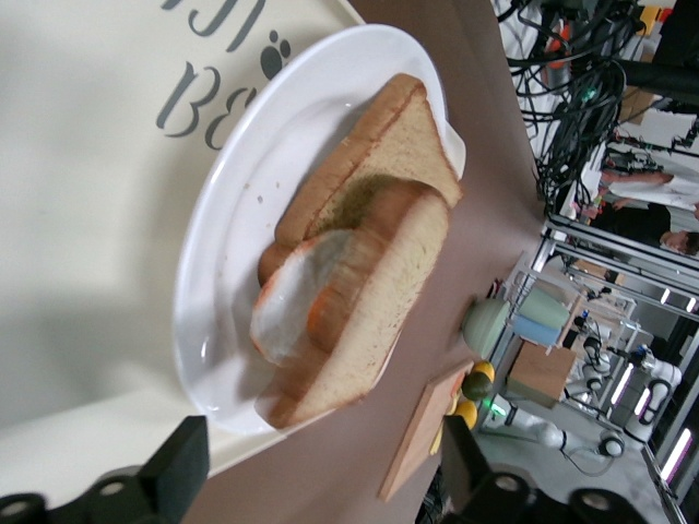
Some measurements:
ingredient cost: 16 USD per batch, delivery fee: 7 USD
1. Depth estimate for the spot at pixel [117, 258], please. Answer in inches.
Close to 6.7 inches.
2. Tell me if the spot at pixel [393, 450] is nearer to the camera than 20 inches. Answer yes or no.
No.
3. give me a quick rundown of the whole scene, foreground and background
A white plate with two slices of bread and a fried egg between them sits partly on a cream tray with dark lettering and a paw print, on a brown tabletop. Dark gripper fingers show at the bottom edge. Behind it is a lab-like space with white robot arms, metal framing, a tangle of black cables and at least one person.
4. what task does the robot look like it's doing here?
It looks like it's making or handling a fried egg sandwich.
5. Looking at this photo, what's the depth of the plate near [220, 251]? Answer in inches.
Around 6.9 inches.
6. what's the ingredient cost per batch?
The ingredient cost is 16 USD per batch.
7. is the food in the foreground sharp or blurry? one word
Sharp
